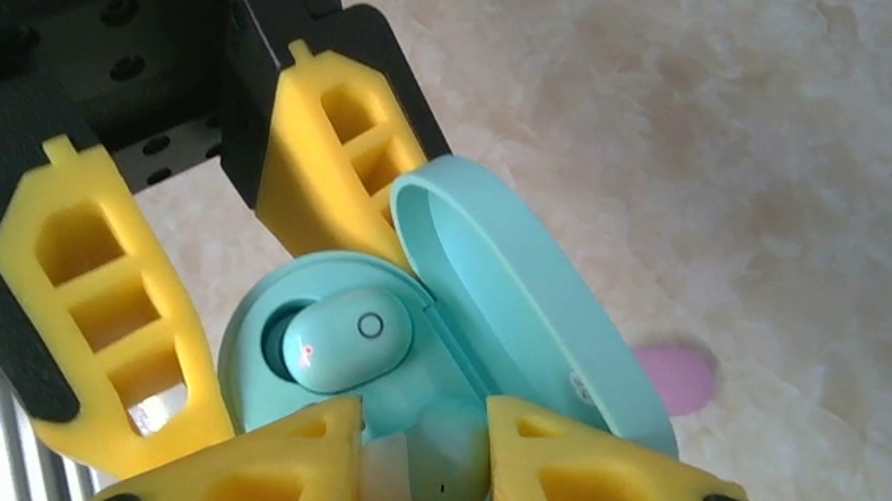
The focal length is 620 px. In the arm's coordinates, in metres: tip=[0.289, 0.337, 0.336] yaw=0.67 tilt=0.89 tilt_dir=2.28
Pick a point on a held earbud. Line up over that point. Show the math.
Held earbud: pixel (449, 456)
Where the gripper would land: (425, 429)
Error right in the picture ≈ 0.003 m
Error up in the picture ≈ -0.004 m
Picture right, in the arm's axes = (cos(yaw), sin(yaw)) = (cos(0.67), sin(0.67)) = (0.784, 0.621)
Picture up, in the arm's axes = (-sin(yaw), cos(yaw)) = (-0.621, 0.784)
Move = error right × picture right + error up × picture up = 0.003 × (0.784, 0.621) + (-0.004) × (-0.621, 0.784) = (0.005, -0.001) m
Goal = tip + move = (0.289, 0.337) + (0.005, -0.001) = (0.294, 0.336) m
Length of the move = √(0.005² + (-0.001)²) = 0.005 m
Lined up before moving (within 0.02 m)? 0.005 < 0.02, so yes
